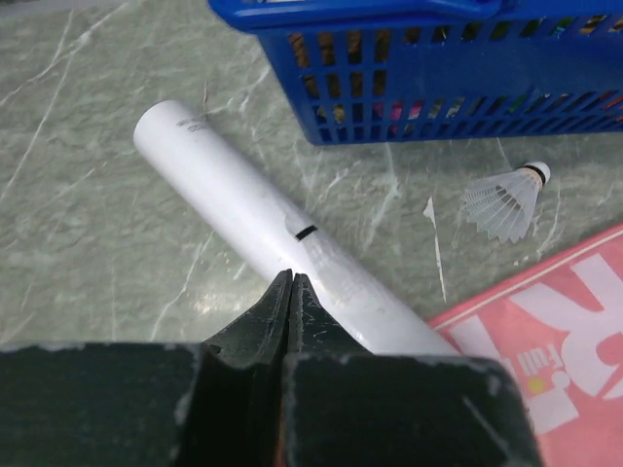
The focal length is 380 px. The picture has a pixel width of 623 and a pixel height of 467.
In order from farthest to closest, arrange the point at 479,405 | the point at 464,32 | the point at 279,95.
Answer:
the point at 279,95 > the point at 464,32 > the point at 479,405

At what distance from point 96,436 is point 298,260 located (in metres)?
0.261

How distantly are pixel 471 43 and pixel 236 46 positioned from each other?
0.286m

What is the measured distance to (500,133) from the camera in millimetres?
361

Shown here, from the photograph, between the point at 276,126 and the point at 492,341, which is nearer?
the point at 492,341

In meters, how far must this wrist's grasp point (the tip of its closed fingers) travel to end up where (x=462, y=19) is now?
0.148

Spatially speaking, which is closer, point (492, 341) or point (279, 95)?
point (492, 341)

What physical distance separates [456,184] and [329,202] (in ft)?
0.406

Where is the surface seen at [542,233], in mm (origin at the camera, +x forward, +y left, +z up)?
(351, -216, 3)

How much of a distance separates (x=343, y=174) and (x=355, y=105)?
0.285ft

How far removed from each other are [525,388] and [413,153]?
230mm

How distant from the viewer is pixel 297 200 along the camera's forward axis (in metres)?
0.377

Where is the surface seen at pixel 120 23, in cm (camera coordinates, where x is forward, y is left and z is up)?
(44.2, 22.3, 24.9)

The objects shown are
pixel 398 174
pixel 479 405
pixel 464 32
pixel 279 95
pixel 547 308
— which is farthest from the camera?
pixel 279 95

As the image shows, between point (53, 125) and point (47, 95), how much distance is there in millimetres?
39

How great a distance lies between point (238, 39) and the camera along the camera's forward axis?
42.3 cm

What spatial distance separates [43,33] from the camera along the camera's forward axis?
0.447 m

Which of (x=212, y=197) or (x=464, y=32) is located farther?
(x=212, y=197)

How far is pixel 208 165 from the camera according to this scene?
0.321 m

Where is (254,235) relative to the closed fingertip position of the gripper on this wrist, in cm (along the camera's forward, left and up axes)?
(15.3, 3.8, 1.8)

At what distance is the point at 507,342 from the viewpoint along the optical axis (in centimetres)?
31.8

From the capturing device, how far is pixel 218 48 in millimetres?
423

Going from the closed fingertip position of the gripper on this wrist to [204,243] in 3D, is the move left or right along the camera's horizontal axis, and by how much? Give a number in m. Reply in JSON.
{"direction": "left", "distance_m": 0.098}

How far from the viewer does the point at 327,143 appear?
0.374 m

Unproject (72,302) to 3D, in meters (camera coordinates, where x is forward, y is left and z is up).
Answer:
(0.372, 0.234, -0.065)

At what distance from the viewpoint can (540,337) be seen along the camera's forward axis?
1.023ft

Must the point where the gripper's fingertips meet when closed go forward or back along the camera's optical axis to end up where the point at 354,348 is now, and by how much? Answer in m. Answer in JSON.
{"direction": "back", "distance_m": 0.070}
